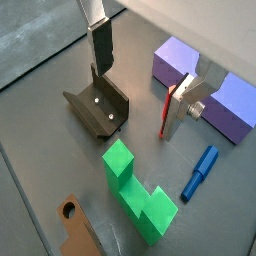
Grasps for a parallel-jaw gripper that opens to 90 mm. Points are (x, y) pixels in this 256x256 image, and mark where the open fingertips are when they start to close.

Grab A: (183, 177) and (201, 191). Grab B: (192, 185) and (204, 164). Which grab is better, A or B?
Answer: A

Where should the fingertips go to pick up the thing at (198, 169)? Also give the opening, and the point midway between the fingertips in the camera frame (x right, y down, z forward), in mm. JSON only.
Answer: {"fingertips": [[188, 164], [209, 185]], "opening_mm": 44, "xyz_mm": [139, 66, 293]}

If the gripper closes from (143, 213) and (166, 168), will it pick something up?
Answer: No

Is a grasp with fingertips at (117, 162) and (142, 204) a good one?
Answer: No

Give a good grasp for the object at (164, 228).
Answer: [[123, 230], [149, 181]]

